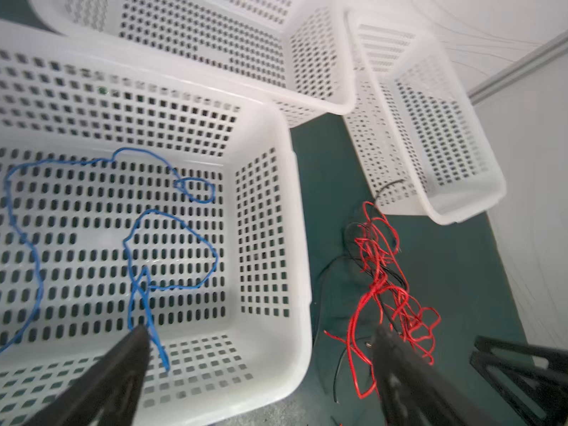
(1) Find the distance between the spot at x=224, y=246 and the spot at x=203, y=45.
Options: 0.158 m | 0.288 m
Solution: 0.288 m
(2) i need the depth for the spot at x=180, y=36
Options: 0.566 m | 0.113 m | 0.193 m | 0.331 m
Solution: 0.331 m
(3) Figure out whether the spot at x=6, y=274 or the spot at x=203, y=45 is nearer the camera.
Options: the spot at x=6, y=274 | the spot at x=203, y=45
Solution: the spot at x=6, y=274
